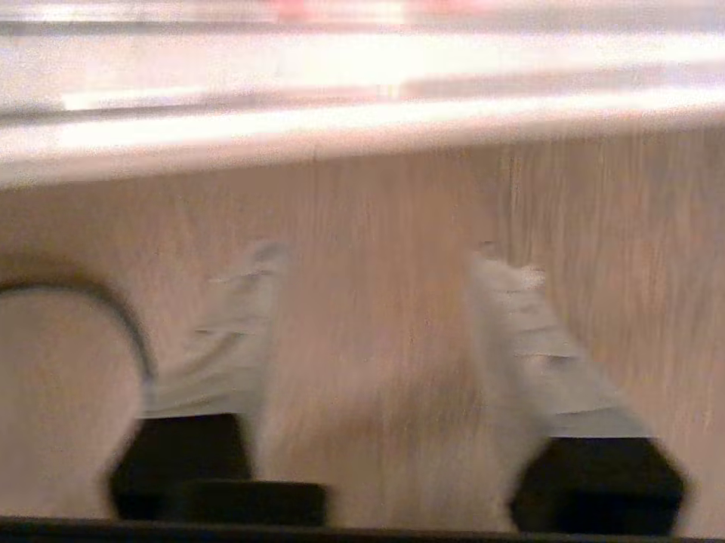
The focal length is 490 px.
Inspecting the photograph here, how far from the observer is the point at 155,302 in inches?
13.45

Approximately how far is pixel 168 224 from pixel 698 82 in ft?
1.464

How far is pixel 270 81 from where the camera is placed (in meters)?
0.278

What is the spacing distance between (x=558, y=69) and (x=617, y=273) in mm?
263

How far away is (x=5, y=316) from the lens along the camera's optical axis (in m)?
0.303

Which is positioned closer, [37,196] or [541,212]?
[37,196]

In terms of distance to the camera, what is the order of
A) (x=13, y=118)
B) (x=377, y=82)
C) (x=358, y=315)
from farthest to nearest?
(x=358, y=315), (x=377, y=82), (x=13, y=118)

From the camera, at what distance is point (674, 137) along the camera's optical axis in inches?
20.66

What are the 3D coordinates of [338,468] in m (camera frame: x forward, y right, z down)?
(0.443, -0.022, 0.181)

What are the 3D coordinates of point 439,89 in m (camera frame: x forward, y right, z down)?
(0.325, 0.050, -0.119)

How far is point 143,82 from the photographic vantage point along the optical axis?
250mm

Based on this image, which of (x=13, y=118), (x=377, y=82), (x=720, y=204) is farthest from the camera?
(x=720, y=204)

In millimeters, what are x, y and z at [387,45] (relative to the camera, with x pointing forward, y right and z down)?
(301, 15, -138)

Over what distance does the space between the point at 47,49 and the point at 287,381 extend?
28.0 centimetres

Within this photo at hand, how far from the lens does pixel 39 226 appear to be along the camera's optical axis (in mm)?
300

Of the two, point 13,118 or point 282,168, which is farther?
point 282,168

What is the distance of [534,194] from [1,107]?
1.351ft

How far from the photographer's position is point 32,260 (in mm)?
302

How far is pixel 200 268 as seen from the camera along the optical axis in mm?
350

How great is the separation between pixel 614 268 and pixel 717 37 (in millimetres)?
222

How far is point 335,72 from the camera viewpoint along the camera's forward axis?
292mm

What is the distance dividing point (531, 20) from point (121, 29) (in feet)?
0.861
